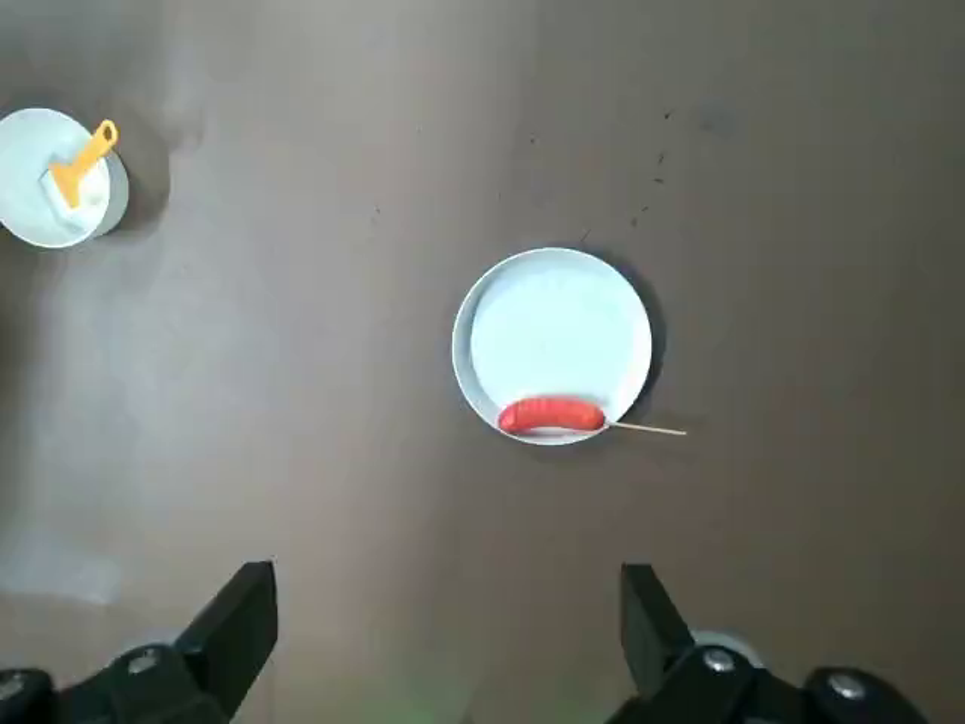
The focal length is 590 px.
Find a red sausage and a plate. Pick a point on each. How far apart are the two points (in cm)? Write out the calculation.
Red sausage: at (531, 414), depth ≈ 54.0 cm
Plate: at (551, 323), depth ≈ 54.9 cm
Difference in the image plane ≈ 8.6 cm
Depth difference = 54.9 − 54.0 = 0.9 cm
Straight-line distance = √(difference in the image plane² + depth difference²) = √(8.6² + 0.9²) = 8.6 cm
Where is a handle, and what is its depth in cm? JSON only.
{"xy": [101, 142], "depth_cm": 49.5}
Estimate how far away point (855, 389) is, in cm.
54.5
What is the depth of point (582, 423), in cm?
53.7
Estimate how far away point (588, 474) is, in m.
0.575
